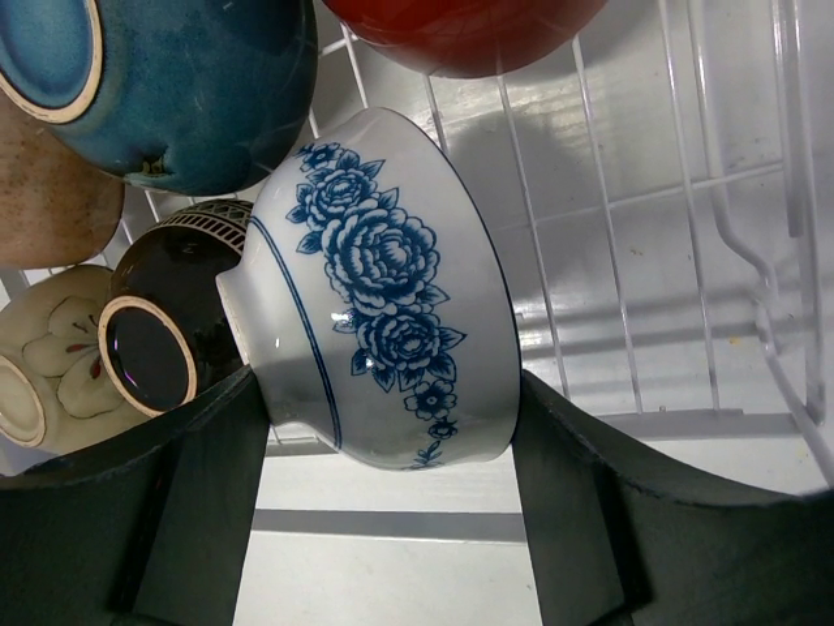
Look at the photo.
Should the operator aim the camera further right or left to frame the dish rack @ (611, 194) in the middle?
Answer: Right.
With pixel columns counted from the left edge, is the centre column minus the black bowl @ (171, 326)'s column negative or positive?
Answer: Positive.
